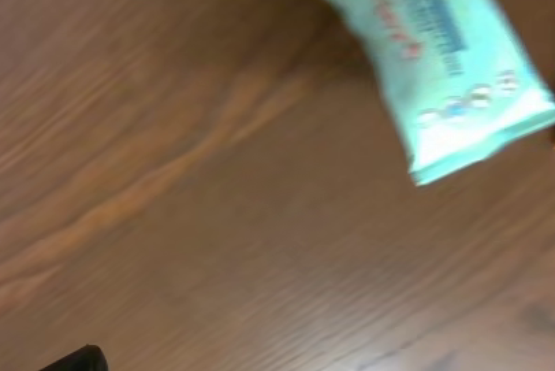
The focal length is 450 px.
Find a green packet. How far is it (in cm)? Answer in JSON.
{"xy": [470, 100], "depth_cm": 23.6}
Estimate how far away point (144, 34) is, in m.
0.286
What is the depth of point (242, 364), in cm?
28.5
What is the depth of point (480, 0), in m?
0.234
